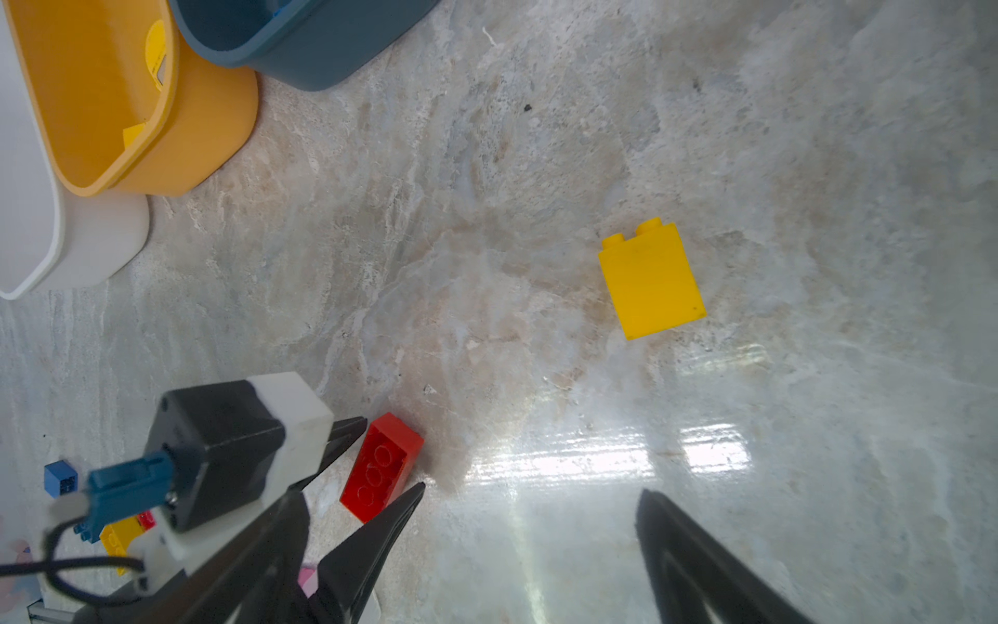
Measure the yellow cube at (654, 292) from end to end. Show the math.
Actual span ≈ 3.8 cm
Opposite edges: (635, 237), (667, 328)
Apparent span = sqrt((667 - 635)^2 + (328 - 237)^2) = 96 px
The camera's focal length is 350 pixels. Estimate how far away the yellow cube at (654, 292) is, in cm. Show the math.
Depth = focal length * actual span / apparent span = 350 * 3.8 / 96 = 13.9 cm
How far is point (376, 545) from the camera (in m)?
0.171
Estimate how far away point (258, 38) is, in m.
0.168
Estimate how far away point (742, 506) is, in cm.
16.8
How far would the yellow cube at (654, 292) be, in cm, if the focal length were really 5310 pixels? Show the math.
Depth = focal length * actual span / apparent span = 5310 * 3.8 / 96 = 210.2 cm
